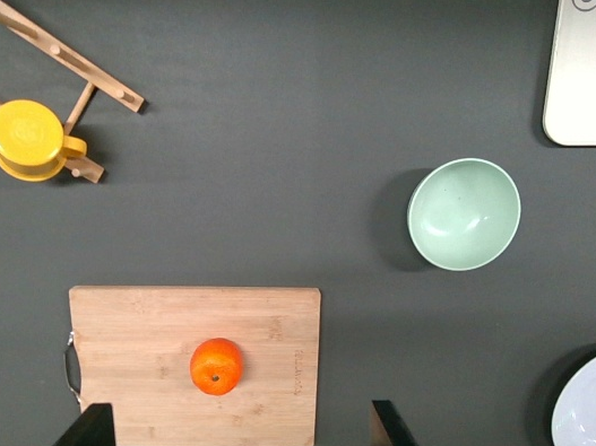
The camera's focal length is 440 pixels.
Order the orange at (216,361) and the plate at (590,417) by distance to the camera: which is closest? Between the orange at (216,361) and the plate at (590,417), the one that comes first in depth is the orange.
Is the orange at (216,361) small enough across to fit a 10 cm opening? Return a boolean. True
